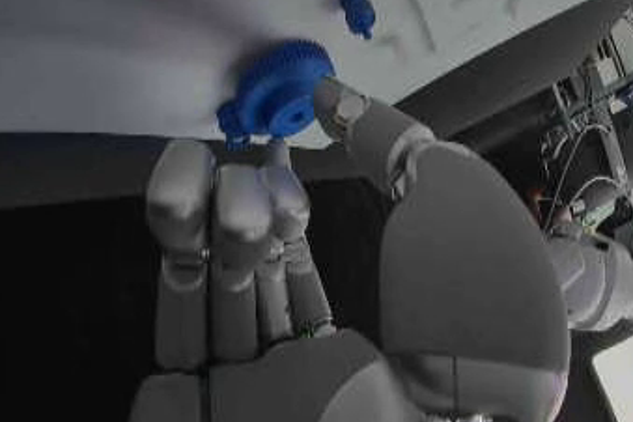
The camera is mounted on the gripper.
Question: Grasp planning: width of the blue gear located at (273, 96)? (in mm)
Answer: 45 mm

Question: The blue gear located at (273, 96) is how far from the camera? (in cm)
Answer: 12.9 cm

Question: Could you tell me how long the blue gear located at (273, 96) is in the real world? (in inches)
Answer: 3.0 in

